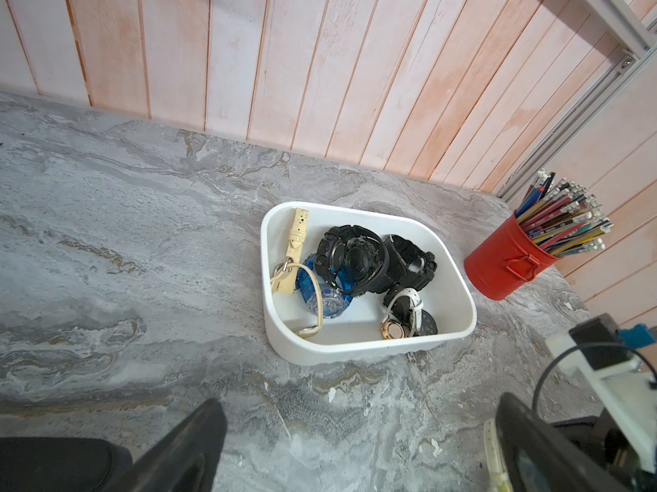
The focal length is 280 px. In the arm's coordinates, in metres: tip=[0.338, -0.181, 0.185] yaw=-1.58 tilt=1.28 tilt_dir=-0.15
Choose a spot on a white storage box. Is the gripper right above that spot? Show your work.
White storage box: at (450, 301)
Where the gripper would land: (269, 481)
Offset right in the picture ≈ 0.180 m
Offset up in the picture ≈ 0.171 m
Picture right, in the arm's axes = (cos(yaw), sin(yaw)) = (cos(-1.58), sin(-1.58)) = (-0.009, -1.000)
Picture up, in the arm's axes = (-sin(yaw), cos(yaw)) = (1.000, -0.009)
Move = offset right · picture right + offset up · picture up = 0.180 · (-0.009, -1.000) + 0.171 · (1.000, -0.009) = (0.169, -0.182) m
New position = tip + move = (0.338, -0.181) + (0.169, -0.182) = (0.507, -0.363) m
Length of the move = √(0.169² + (-0.182)²) = 0.248 m
Lined up (within 0.02 m)? 0.248 ≥ 0.02, so no
